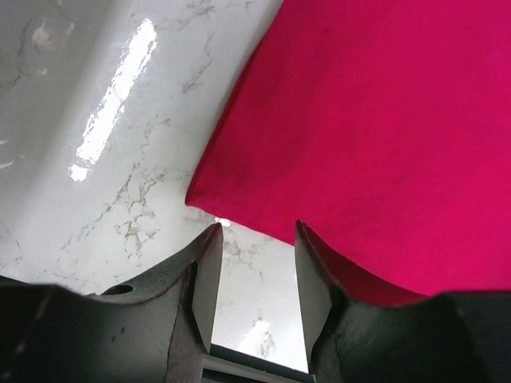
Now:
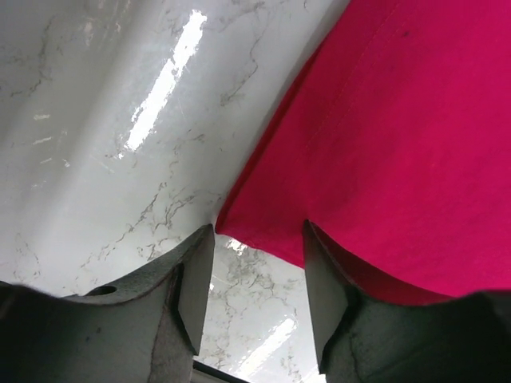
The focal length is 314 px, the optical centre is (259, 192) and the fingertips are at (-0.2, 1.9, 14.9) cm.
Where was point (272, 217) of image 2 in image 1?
[233, 188]
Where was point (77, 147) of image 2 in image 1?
[55, 136]
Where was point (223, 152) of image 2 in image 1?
[188, 134]
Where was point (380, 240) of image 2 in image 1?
[324, 203]
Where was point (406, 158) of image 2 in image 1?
[337, 131]
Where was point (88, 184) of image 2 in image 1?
[66, 170]
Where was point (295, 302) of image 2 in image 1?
[260, 265]
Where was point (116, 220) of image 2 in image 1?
[93, 201]
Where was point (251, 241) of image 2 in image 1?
[217, 211]
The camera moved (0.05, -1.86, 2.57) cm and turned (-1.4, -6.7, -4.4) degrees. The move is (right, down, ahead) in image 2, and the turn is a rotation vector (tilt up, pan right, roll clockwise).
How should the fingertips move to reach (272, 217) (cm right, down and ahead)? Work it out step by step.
Match in image 1: (233, 188)
Lens distortion: small
Without the rotation = (233, 188) rotated by (1.4, 6.7, 4.4) degrees = (270, 180)
Disparity in y = 180 - 217 = -37 px
Pixels from centre = 180 - 192 = -12 px
Depth = (focal length * move down - pixels from centre * move ahead) / disparity = (314 * (-1.86) - (-12) * 2.57) / (-37) = (-584.04 - (-30.84)) / (-37) = -553.2 / (-37) = 15.0 cm
Right of the camera = (x - centre x) * depth / focal length = (272 - 259) * 15.0 / 314 = 0.6 cm
Down from the camera = (y - centre y) * depth / focal length = (217 - 192) * 15.0 / 314 = 1.2 cm
From the fingertips = (right, down, depth) - fingertips = (0.6, 1.2, 15.0) - (-0.2, 1.9, 14.9) = (0.8, -0.7, 0.1) cm
Between the fingers? maybe
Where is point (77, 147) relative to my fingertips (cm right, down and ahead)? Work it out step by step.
Match in image 1: (55, 136)
Lens distortion: small
Without the rotation = (55, 136) rotated by (1.4, 6.7, 4.4) degrees = (108, 119)
Disparity in x = 108 - 77 = 31 px
Pixels from centre = 108 - 259 = -151 px
Depth = (focal length * move right - pixels from centre * move ahead) / disparity = (314 * 0.05 - (-151) * 2.57) / 31 = (15.7 - (-388.07)) / 31 = 403.77 / 31 = 13.0 cm
Right of the camera ~ -7.7 cm
Down from the camera ~ -1.9 cm
From the fingertips = (right, down, depth) - fingertips = (-7.7, -1.9, 13.0) - (-0.2, 1.9, 14.9) = (-7.5, -3.8, -1.9) cm
Between the fingers? no
